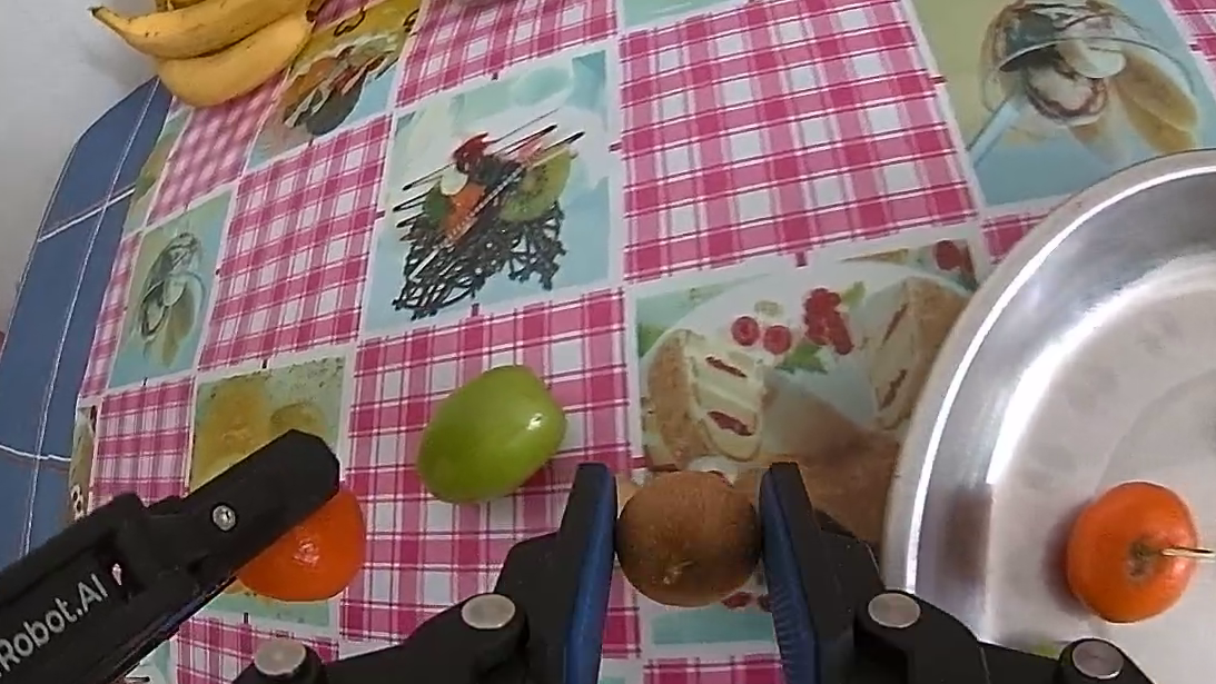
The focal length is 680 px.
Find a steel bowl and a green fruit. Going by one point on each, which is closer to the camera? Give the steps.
Steel bowl: pixel (1113, 349), depth ≈ 17.9 cm
Green fruit: pixel (494, 429), depth ≈ 20.0 cm
Depths: 17.9 < 20.0
Closer: steel bowl
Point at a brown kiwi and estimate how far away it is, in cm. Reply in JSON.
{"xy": [685, 529], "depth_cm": 11.2}
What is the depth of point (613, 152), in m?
0.266
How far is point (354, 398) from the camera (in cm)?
25.8
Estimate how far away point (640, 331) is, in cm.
23.0
